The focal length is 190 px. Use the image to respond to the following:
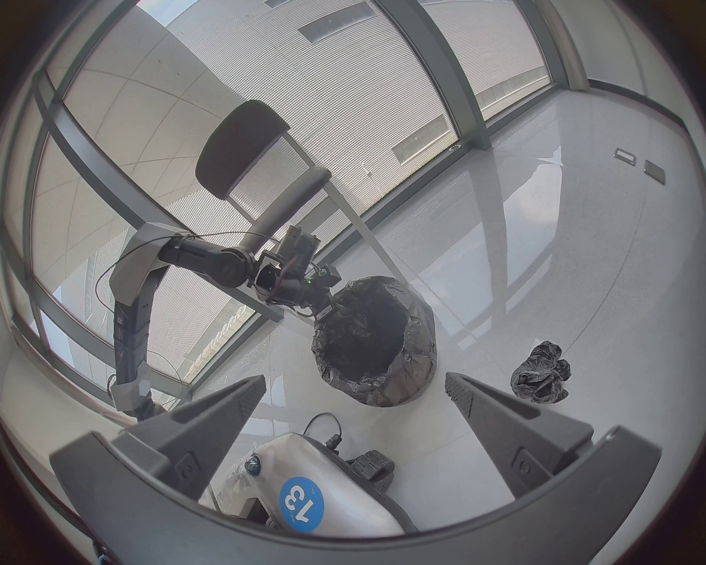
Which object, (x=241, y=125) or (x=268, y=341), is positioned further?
(x=268, y=341)

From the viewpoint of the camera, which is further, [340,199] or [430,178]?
[430,178]

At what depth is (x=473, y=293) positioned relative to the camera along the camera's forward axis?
0.48 metres

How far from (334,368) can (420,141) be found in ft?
3.65

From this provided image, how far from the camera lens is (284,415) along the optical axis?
2.082ft

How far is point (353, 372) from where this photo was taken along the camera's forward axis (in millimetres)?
371

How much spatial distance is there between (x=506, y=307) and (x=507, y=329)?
0.197ft

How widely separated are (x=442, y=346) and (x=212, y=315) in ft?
4.11

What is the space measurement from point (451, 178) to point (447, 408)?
0.97 m

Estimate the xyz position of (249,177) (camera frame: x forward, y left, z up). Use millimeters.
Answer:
(651, 419, 426)

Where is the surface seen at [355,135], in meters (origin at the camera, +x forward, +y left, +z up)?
(0.751, -0.013, 0.688)

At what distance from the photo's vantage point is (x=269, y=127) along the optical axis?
52.6 centimetres

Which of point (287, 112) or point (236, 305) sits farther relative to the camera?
point (236, 305)

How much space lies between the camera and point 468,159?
812 mm

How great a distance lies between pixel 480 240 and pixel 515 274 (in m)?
0.17

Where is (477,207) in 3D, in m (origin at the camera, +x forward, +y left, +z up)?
(0.630, -0.488, 0.295)

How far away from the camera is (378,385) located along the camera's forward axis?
0.27 meters

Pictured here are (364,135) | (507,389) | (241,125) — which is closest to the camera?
(507,389)

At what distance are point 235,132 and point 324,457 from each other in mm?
954

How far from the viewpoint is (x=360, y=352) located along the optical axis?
432mm

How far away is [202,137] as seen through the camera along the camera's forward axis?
554 millimetres

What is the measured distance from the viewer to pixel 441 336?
47.9cm

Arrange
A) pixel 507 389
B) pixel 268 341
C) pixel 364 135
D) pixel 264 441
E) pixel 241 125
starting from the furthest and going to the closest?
pixel 268 341, pixel 364 135, pixel 264 441, pixel 241 125, pixel 507 389
